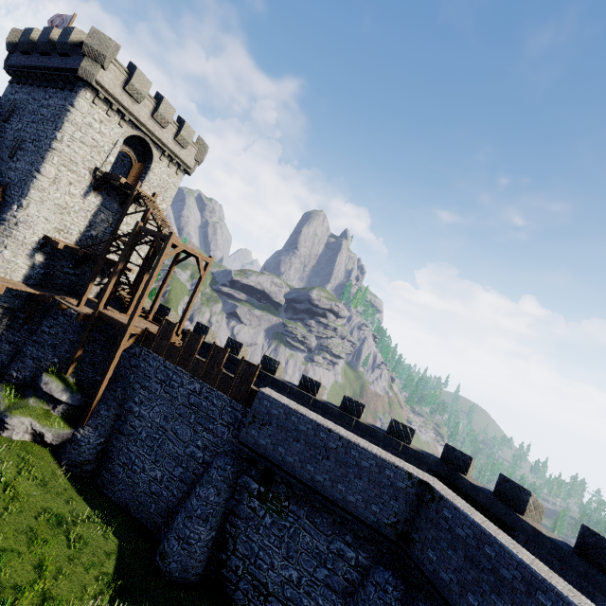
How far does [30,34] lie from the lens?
22.0m

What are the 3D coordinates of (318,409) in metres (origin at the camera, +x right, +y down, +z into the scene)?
(0.92, 6.25, 17.77)

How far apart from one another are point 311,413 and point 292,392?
13.6ft

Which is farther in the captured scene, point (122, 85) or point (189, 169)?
point (189, 169)

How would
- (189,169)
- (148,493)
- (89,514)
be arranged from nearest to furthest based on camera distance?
(89,514) → (148,493) → (189,169)

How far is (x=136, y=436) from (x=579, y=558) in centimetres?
2014

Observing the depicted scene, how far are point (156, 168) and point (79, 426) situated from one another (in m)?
20.9

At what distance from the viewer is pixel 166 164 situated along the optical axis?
2708cm

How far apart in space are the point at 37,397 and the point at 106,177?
1550 centimetres

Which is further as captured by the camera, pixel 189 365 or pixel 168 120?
pixel 168 120

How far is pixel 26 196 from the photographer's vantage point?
64.4 feet

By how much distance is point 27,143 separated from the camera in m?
20.8

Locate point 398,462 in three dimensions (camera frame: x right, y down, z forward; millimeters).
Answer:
(3933, 6594, 12523)

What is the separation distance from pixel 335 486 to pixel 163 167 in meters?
28.0

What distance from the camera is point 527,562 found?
850 cm

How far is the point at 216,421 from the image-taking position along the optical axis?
15.8 m

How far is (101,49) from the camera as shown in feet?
64.3

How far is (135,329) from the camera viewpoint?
17.9 metres

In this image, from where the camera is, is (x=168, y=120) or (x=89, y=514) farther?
(x=168, y=120)

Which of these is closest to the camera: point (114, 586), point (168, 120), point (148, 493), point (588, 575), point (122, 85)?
point (588, 575)

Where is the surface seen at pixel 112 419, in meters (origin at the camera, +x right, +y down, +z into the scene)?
(-11.08, 6.79, 17.59)

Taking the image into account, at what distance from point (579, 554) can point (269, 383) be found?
1495cm

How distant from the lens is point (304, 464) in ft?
44.1
